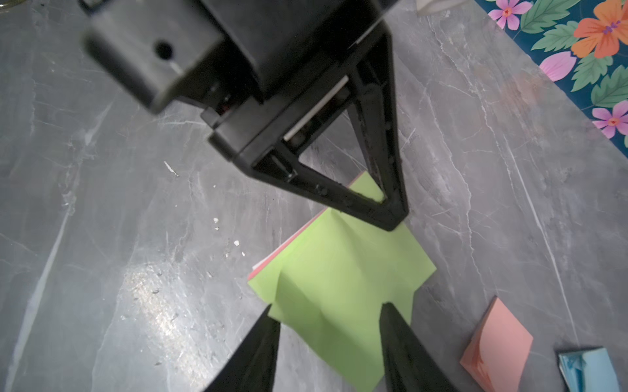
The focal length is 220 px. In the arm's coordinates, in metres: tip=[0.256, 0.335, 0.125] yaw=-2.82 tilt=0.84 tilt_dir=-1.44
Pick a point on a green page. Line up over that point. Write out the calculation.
Green page: pixel (350, 266)
Where the gripper would land: (299, 296)
Error right in the image ~ 0.013 m
Error up in the image ~ 0.020 m
Image right, in the arm's axes = (cos(yaw), sin(yaw)) = (cos(-2.82), sin(-2.82)) = (-0.949, -0.316)
Image up, in the arm's axes = (-sin(yaw), cos(yaw)) = (0.316, -0.949)
Move = error right * image right + error up * image up = 0.013 * (-0.949, -0.316) + 0.020 * (0.316, -0.949) = (-0.006, -0.023) m
Target = tip + move = (0.256, 0.335) + (-0.006, -0.023) = (0.250, 0.312) m
Length of the move = sqrt((-0.006)**2 + (-0.023)**2) = 0.024 m
Lined up already (within 0.02 m)? 0.024 >= 0.02, so no
